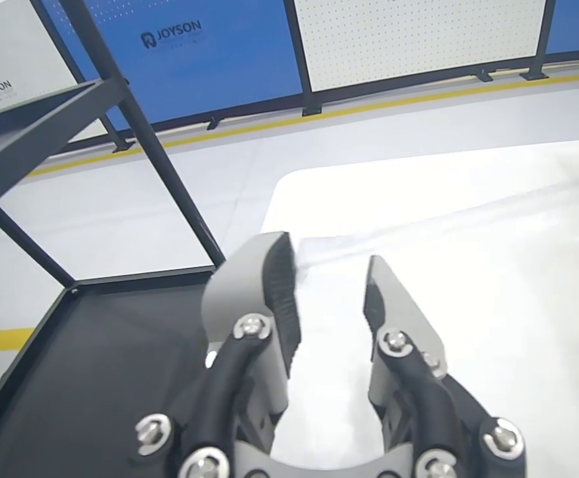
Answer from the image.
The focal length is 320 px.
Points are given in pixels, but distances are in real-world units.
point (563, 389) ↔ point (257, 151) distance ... 1.93 meters
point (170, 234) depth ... 1.50 meters
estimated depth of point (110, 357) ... 0.55 meters
